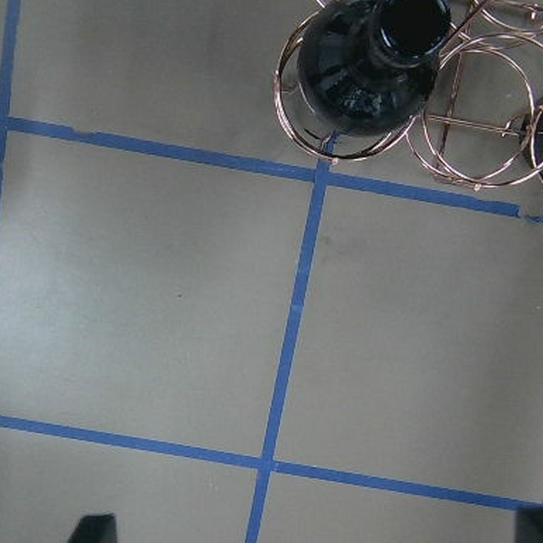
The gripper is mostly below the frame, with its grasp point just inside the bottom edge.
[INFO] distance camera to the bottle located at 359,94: 31.2 centimeters
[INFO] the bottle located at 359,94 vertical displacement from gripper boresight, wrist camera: up: 13.5 centimeters
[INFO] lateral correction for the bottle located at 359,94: right
